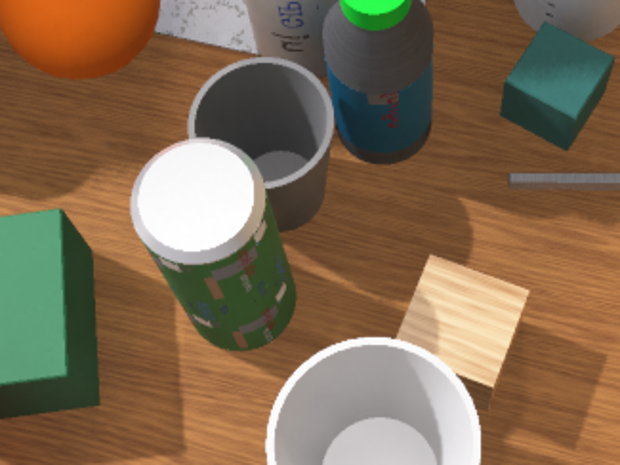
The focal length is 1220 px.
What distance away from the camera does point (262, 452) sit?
0.570m

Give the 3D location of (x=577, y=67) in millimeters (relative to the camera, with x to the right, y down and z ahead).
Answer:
(129, -80, 583)

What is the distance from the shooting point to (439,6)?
0.646 metres

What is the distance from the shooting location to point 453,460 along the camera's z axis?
20.49 inches

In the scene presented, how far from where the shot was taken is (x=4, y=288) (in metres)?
0.547

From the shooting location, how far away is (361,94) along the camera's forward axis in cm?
54.5

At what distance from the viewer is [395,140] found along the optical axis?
0.588 m

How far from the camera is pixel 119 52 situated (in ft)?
1.982

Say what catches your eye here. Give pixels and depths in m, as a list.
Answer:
- cup (271, 130): 0.603 m
- can (216, 242): 0.464 m

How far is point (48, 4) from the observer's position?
22.90 inches
